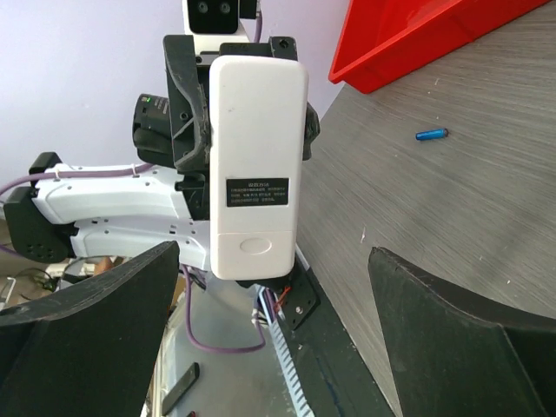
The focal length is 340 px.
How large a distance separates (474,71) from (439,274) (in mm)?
265

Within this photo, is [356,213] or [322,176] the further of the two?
[322,176]

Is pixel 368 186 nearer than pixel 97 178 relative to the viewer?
No

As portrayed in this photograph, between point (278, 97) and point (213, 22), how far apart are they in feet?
0.482

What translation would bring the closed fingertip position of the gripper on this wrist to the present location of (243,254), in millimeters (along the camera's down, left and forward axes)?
(11, 19, 59)

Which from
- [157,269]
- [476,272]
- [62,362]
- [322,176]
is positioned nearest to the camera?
[62,362]

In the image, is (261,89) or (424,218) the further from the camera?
(424,218)

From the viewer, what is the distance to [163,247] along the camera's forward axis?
5.26 inches

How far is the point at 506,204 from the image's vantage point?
13.07 inches

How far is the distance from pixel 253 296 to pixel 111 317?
58.1 centimetres

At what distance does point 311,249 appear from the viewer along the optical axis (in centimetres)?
56.4

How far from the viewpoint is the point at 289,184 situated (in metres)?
0.199

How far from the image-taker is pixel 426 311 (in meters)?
0.091

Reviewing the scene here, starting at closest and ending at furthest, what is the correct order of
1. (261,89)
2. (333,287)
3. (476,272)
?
(261,89) < (476,272) < (333,287)

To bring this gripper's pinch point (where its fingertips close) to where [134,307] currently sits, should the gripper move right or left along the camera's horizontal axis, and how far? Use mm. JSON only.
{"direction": "left", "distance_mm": 42}

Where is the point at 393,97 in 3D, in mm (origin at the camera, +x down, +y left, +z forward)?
(-178, -184, 545)

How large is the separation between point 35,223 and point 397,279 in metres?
0.434

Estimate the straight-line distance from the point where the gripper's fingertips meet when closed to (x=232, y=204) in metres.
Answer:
0.056

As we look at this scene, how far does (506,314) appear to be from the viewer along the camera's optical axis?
7.3cm

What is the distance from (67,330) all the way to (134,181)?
0.347m

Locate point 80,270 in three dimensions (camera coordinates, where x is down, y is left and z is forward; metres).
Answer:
(0.141, 0.448, 0.760)

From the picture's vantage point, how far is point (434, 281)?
0.323ft

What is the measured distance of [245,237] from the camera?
20.5cm

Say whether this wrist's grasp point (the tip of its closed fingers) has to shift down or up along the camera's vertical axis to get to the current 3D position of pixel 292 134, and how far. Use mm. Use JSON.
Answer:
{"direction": "up", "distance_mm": 59}

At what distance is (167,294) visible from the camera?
0.134 metres

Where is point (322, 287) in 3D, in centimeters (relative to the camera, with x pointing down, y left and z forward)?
(11.7, -6.4, 50.3)

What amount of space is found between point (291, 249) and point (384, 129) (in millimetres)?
387
